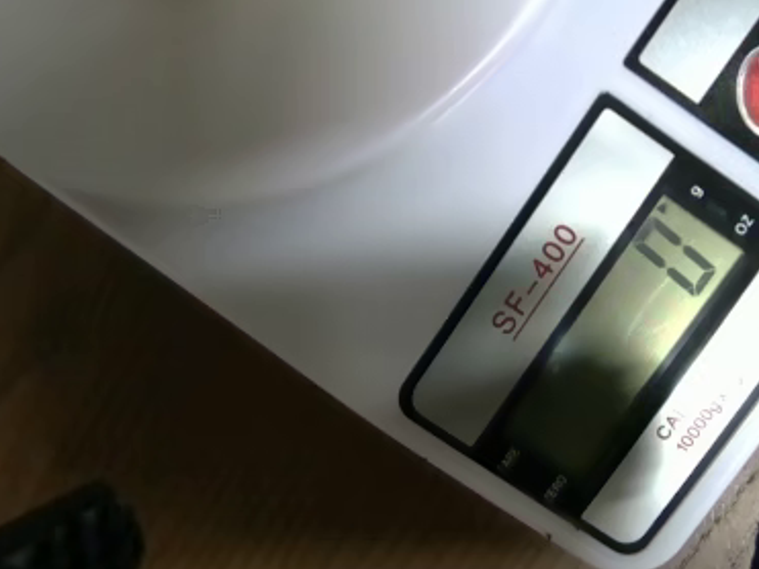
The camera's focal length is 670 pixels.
<question>Is the target, the scale at (541, 164), left or right of where the fingers are?</question>
<answer>right</answer>
<question>how far in front of the tool tip is the scale at (541, 164), along the approach</question>
<answer>about 4.5 cm</answer>
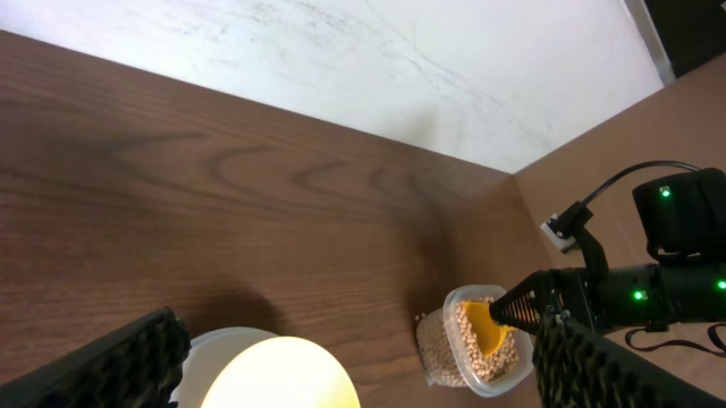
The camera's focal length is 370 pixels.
<question>Is the target, the yellow scoop at (482, 326), left or right of where the fingers are?</question>
<answer>right</answer>
<question>how far in front of the tool tip is the yellow scoop at (482, 326), along the approach</question>
<answer>about 26.7 cm</answer>
